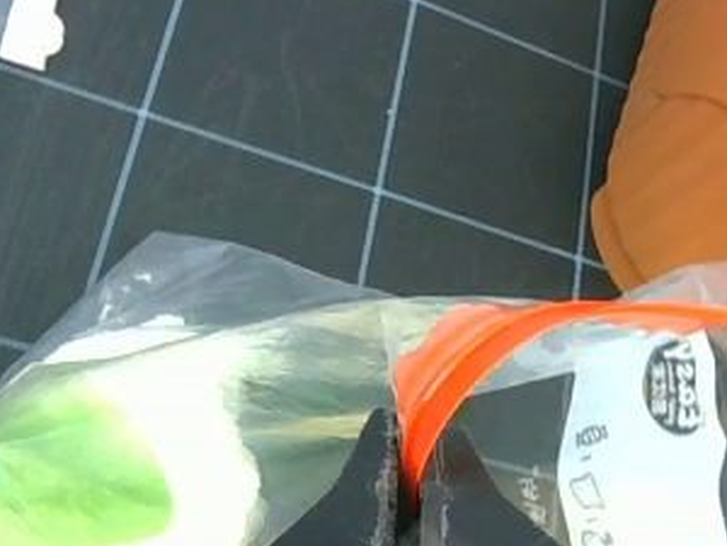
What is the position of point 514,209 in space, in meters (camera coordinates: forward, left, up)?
(0.448, -0.072, 0.029)

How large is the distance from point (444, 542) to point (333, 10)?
39.0 cm

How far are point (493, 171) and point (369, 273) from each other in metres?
0.09

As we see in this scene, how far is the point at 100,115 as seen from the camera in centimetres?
39.5

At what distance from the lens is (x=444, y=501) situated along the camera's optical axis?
0.10 metres

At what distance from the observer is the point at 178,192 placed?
395 mm

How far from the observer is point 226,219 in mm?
398

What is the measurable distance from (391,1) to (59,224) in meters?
0.19

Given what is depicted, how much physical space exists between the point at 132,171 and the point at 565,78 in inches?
8.87

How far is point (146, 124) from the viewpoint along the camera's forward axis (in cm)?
40.1

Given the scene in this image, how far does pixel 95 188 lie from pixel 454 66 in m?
0.18

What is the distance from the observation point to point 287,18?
441 millimetres

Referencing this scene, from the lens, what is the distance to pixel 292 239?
1.325 feet

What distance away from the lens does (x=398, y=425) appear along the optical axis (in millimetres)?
135

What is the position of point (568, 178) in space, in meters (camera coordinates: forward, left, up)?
(0.466, -0.101, 0.046)

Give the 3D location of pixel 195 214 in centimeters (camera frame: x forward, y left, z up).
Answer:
(39.4, 6.8, 2.3)

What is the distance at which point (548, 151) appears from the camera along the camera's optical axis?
18.38 inches
